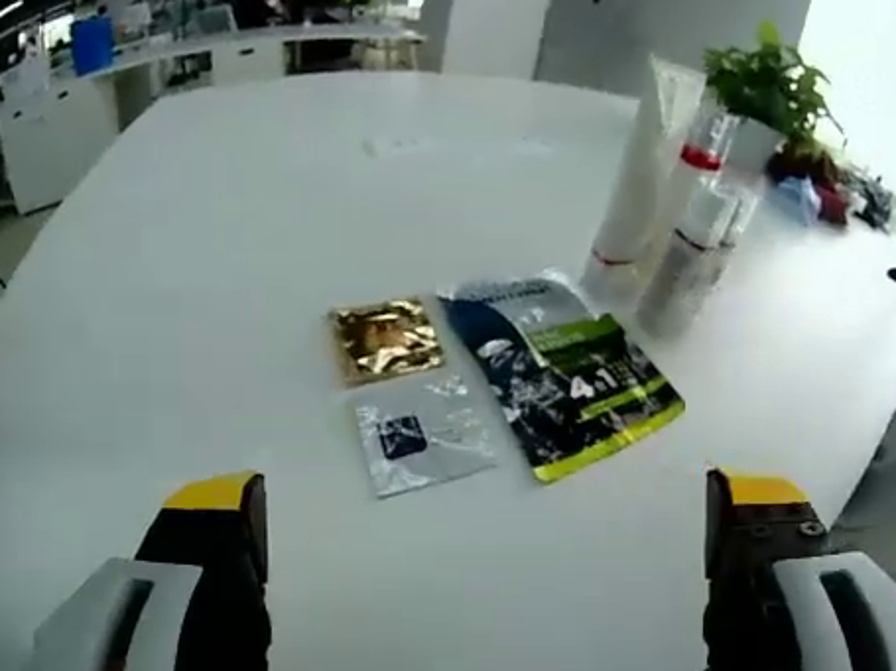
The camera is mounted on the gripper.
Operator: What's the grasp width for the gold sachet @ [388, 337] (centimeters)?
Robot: From the image, the width of the gold sachet @ [388, 337] is estimated at 6.2 cm.
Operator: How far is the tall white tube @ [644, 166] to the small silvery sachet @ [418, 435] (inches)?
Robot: The estimated distance from the small silvery sachet @ [418, 435] to the tall white tube @ [644, 166] is 8.6 in.
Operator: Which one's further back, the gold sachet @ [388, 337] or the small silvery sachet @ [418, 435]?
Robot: Out of the gold sachet @ [388, 337] and the small silvery sachet @ [418, 435], the one further from the camera is the gold sachet.
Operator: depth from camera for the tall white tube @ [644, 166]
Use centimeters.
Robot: From the viewpoint of this photo, the tall white tube @ [644, 166] is 25.2 cm away.
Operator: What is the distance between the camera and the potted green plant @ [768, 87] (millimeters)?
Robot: The potted green plant @ [768, 87] sits 661 mm from the camera.
